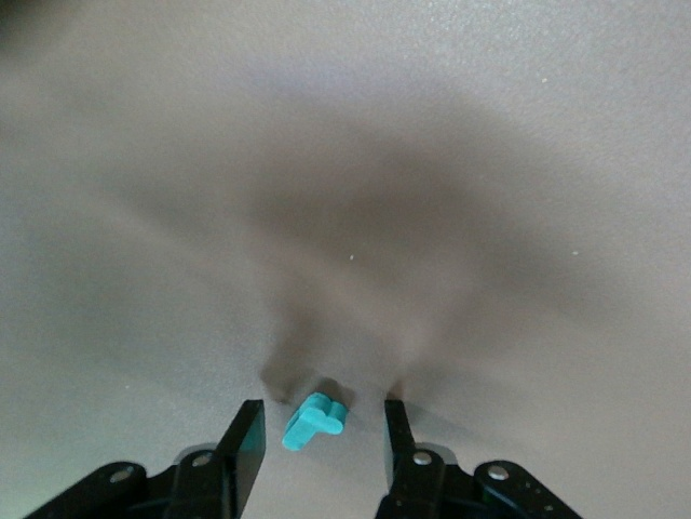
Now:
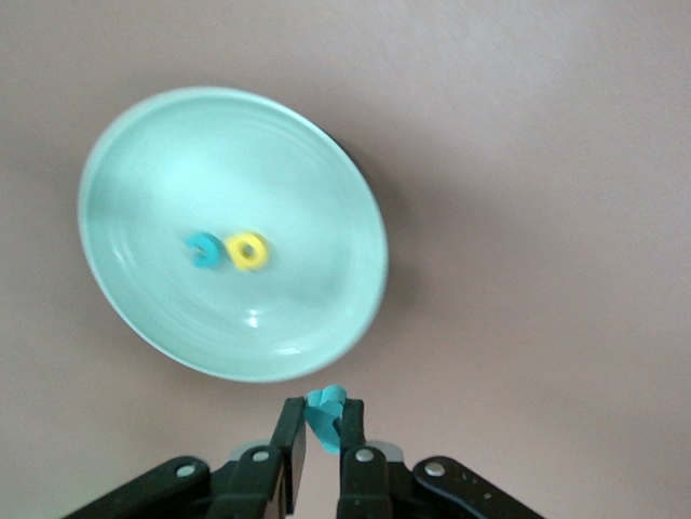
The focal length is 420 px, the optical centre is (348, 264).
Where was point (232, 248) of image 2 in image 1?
out of view
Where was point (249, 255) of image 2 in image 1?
out of view
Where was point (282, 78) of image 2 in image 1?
out of view
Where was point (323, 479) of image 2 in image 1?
[110, 421]
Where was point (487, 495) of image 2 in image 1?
on the gripper
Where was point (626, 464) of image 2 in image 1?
out of view
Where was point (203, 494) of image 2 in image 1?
on the gripper
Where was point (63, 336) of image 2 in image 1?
out of view
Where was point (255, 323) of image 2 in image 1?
out of view
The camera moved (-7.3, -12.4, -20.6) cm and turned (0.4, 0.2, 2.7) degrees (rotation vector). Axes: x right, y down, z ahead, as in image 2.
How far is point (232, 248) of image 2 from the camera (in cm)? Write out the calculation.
Same point in image 1: out of view, so can't triangulate
Depth ≈ 28.1 cm
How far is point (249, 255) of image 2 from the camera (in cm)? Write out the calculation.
Same point in image 1: out of view, so can't triangulate
Depth ≈ 28.8 cm
